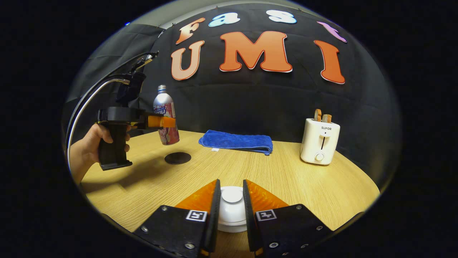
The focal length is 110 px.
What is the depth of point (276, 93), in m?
0.472
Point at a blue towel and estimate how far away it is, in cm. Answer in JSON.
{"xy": [217, 139], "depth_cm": 53.1}
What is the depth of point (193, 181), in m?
0.257
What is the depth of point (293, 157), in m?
0.378
